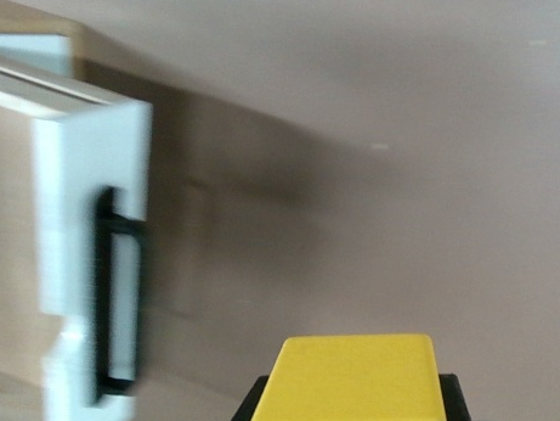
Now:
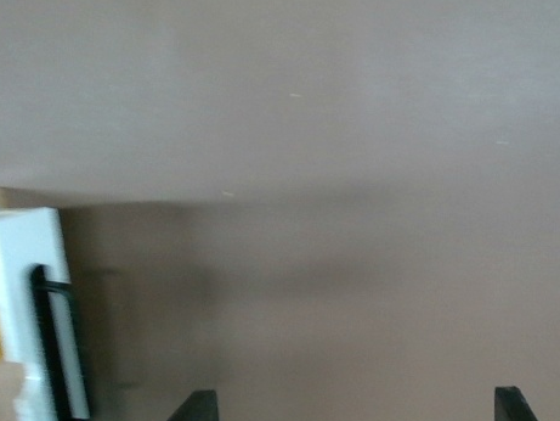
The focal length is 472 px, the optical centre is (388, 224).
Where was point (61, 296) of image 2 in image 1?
[131, 238]
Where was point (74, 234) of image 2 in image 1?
[160, 120]
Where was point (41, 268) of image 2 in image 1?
[112, 192]
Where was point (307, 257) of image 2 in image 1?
[452, 263]
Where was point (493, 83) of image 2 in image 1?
out of view
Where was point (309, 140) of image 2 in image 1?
[525, 114]
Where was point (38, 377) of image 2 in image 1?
[80, 334]
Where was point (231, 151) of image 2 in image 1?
[406, 88]
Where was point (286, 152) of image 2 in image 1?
[484, 119]
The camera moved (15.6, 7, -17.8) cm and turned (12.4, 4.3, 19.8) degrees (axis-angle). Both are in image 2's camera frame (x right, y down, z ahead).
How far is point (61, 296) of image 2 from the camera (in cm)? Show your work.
Match in image 1: (131, 238)
Lens distortion: small
With the camera's turn undone = (131, 238) rotated by (-12.4, -4.3, -19.8) degrees = (109, 447)
Disparity in y = 447 - 296 = 151 px
Pixels from centre = 447 - 224 = 223 px
Depth = (focal length * move down - pixels from centre * move ahead) / disparity = (472 * 7 - 223 * (-17.8)) / 151 = (3304 - (-3969.4)) / 151 = 7273.4 / 151 = 48.2 cm
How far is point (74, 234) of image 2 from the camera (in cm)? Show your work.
Match in image 1: (160, 120)
Lens distortion: small
With the camera's turn undone = (160, 120) rotated by (-12.4, -4.3, -19.8) degrees = (112, 312)
Disparity in y = 312 - 234 = 78 px
Pixels from centre = 312 - 224 = 88 px
Depth = (focal length * move down - pixels from centre * move ahead) / disparity = (472 * 7 - 88 * (-17.8)) / 78 = (3304 - (-1566.4)) / 78 = 4870.4 / 78 = 62.4 cm
